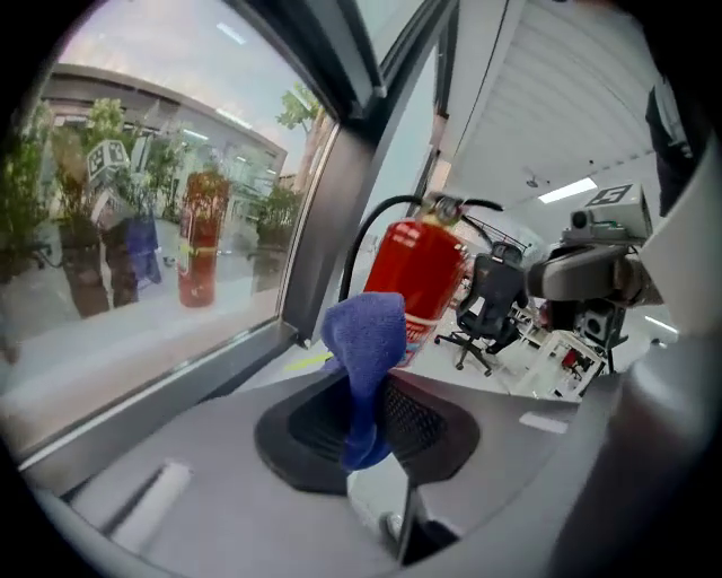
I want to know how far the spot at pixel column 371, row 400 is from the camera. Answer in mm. 87 millimetres.
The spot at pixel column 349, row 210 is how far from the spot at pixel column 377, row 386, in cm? 36.5 centimetres.
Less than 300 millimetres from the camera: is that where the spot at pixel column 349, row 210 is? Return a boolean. False
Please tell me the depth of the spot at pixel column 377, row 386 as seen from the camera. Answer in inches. 3.4 inches.
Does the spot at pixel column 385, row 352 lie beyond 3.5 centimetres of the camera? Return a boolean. True
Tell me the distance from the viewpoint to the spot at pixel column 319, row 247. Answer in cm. 41.2 centimetres.
